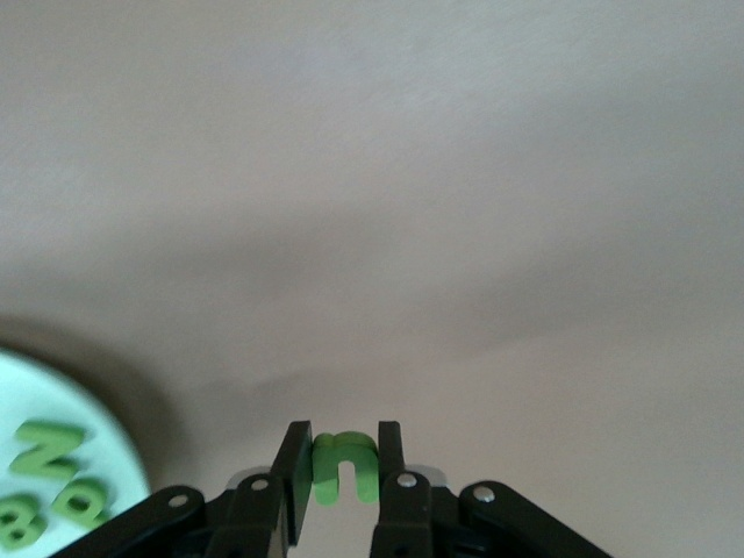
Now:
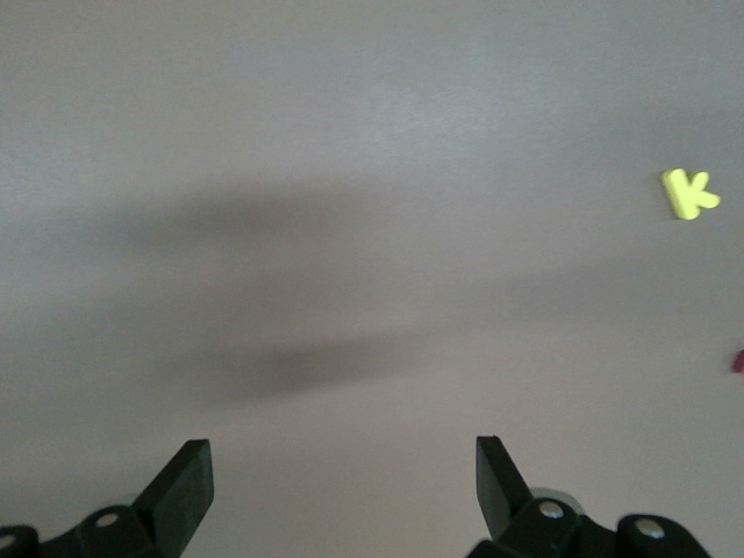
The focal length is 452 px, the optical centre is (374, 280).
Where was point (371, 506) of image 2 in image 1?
[573, 248]
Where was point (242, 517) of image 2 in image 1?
[419, 279]
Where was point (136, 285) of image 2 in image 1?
out of view
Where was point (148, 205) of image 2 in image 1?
out of view
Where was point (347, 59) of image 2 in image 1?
out of view
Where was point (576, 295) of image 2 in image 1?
out of view
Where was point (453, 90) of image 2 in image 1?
out of view
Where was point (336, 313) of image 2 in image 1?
out of view
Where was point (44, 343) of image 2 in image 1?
[162, 41]
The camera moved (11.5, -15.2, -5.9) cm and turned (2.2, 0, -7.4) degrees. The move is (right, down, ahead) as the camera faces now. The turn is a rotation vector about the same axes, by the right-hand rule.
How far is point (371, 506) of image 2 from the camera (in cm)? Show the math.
Match in image 1: (573, 248)
Lens distortion: small
With the camera's turn undone = (573, 248) rotated by (-2.2, 0, 7.4) degrees = (574, 291)
Parallax in y = 291 - 506 = -215 px
Pixels from centre = 291 - 280 = 11 px
Depth = (focal length × move down - pixels from centre × move ahead) / parallax = (452 × (-15.2) - 11 × (-5.9)) / (-215) = (-6870.4 - (-64.9)) / (-215) = -6805.5 / (-215) = 31.7 cm
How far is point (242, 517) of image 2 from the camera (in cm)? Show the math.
Match in image 1: (419, 279)
Lens distortion: small
With the camera's turn undone = (419, 279) rotated by (-2.2, 0, 7.4) degrees = (418, 302)
Parallax in y = 302 - 517 = -215 px
Pixels from centre = 302 - 280 = 22 px
Depth = (focal length × move down - pixels from centre × move ahead) / parallax = (452 × (-15.2) - 22 × (-5.9)) / (-215) = (-6870.4 - (-129.8)) / (-215) = -6740.6 / (-215) = 31.4 cm
